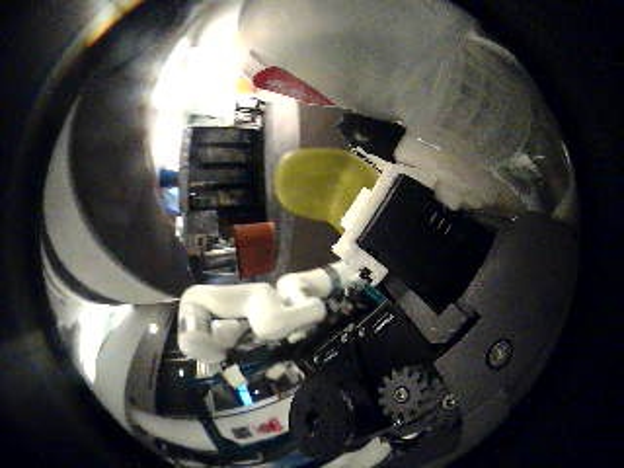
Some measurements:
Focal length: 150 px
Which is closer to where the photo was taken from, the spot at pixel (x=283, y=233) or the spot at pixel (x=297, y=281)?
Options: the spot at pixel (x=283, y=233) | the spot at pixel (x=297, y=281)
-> the spot at pixel (x=297, y=281)
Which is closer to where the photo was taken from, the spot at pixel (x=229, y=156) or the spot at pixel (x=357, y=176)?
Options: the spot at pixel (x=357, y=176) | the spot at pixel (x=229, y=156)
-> the spot at pixel (x=357, y=176)
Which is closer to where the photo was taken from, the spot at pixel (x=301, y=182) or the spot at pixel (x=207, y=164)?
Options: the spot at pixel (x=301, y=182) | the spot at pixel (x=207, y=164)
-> the spot at pixel (x=301, y=182)
